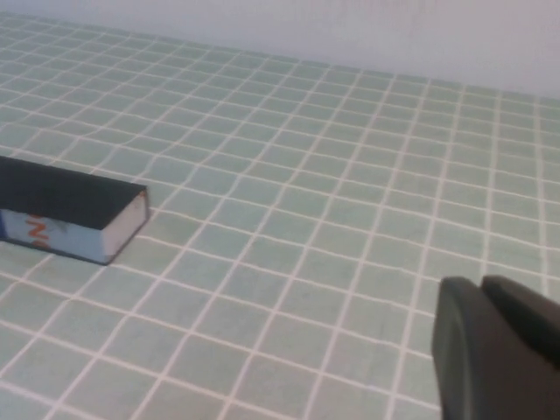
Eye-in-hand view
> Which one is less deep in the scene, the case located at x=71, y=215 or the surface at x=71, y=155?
case located at x=71, y=215
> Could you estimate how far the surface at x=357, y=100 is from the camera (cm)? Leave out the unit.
76.3
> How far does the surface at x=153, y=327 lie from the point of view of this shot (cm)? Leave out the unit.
39.8
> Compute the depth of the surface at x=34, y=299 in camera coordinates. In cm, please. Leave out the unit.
41.3
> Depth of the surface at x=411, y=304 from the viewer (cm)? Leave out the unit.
42.9
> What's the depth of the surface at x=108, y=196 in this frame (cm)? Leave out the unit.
44.6
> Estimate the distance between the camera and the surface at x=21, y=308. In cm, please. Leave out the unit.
40.7
